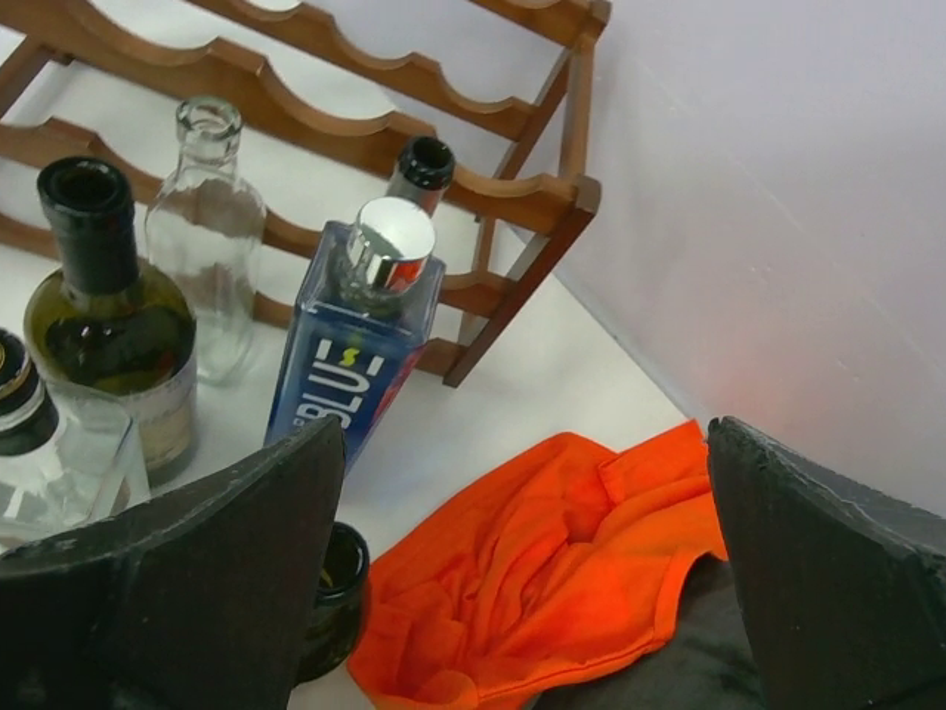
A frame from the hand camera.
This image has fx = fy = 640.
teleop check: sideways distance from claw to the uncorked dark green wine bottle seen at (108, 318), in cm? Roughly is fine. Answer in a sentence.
The off-center distance of the uncorked dark green wine bottle seen at (108, 318) from the gripper centerline is 19 cm left.

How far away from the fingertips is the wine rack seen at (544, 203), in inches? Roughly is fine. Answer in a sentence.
The distance separating the wine rack seen at (544, 203) from the fingertips is 11 in.

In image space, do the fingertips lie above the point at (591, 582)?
Yes.

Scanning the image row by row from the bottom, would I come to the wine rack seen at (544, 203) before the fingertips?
No.

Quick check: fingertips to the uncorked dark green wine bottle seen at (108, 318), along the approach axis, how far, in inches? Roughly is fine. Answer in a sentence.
The uncorked dark green wine bottle seen at (108, 318) lies ahead of the gripper tips, along the gripper axis, by 5 in.

